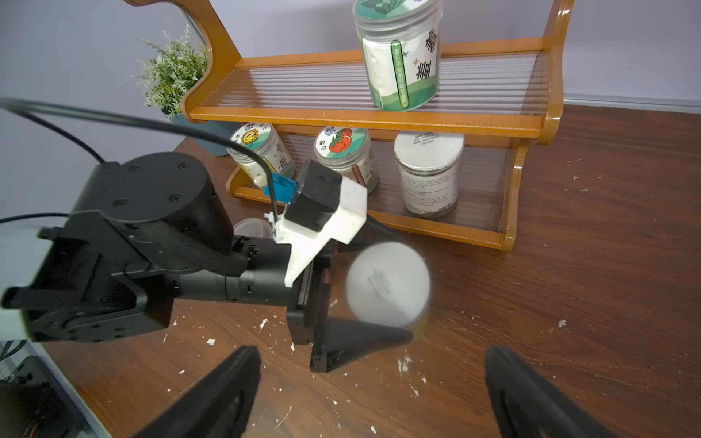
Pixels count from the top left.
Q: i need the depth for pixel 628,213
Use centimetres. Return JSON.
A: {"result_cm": 32.3}
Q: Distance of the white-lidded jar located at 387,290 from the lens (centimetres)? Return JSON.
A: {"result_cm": 23.9}
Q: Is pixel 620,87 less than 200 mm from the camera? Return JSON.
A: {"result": false}
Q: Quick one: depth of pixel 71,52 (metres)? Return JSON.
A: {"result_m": 0.508}
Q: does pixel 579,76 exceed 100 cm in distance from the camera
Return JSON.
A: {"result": false}
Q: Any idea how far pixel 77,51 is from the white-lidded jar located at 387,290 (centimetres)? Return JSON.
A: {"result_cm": 78.5}
